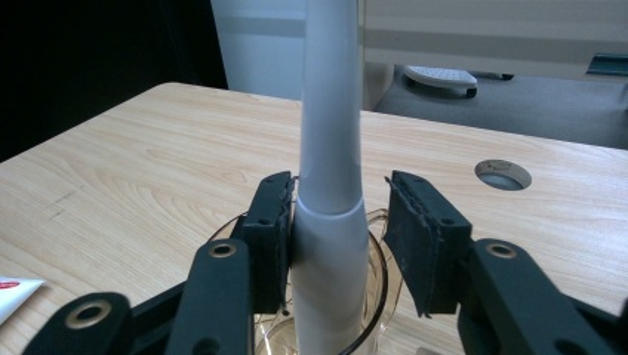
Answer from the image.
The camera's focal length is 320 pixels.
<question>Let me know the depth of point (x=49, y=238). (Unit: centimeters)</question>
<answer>28.8</answer>
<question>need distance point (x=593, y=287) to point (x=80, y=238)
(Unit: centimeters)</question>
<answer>40.2</answer>
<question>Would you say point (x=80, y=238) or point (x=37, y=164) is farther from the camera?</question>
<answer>point (x=37, y=164)</answer>
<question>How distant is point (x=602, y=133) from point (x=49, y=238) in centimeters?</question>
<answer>178.6</answer>
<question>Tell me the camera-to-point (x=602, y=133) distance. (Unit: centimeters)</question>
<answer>132.5</answer>
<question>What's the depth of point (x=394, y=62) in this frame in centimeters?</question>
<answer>132.4</answer>
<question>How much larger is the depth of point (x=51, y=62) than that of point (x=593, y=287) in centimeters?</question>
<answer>79.4</answer>
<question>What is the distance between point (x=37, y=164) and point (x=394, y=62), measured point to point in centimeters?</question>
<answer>123.8</answer>
